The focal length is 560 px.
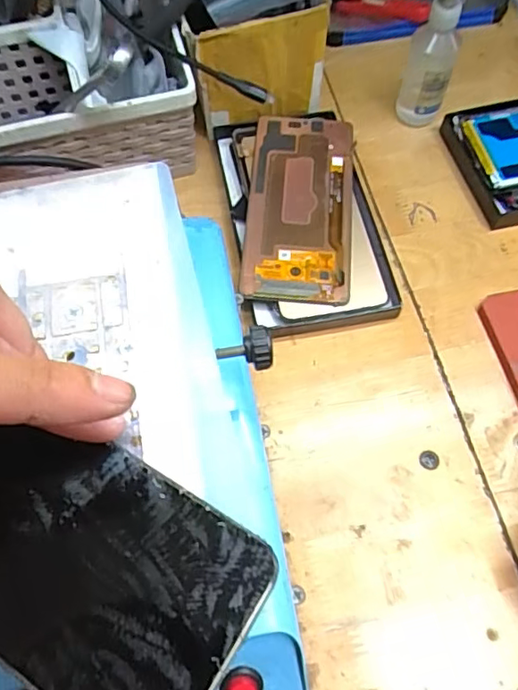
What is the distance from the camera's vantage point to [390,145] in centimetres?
43.2

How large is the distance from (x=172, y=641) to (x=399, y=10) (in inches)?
18.77

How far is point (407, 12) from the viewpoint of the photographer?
448mm

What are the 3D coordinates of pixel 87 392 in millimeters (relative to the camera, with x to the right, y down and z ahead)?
(-45, 12, 146)

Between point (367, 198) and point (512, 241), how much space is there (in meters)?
0.104

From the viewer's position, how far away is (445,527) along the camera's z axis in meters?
0.309

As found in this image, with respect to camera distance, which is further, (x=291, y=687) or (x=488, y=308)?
(x=488, y=308)

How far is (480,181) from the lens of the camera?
39.5 cm

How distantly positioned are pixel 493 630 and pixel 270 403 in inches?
6.62

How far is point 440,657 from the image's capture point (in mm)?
282

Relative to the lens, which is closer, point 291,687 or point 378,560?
point 291,687

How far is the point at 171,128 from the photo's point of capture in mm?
380

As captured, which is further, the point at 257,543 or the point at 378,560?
the point at 378,560

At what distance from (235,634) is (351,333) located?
0.759 ft

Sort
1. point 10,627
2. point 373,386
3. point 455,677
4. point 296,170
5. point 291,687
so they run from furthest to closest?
point 296,170 > point 373,386 > point 455,677 > point 291,687 > point 10,627

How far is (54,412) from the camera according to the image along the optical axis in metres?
0.142

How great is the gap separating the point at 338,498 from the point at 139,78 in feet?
1.044

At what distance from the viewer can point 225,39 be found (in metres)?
0.359

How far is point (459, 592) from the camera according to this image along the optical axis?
0.965 ft

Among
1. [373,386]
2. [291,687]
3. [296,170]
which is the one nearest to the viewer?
[291,687]

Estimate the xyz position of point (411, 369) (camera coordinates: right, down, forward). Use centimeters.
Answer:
(9.6, 1.5, 35.2)

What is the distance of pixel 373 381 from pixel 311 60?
0.226 m

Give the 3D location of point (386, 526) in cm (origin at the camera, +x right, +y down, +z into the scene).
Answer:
(7.1, 10.1, 31.1)
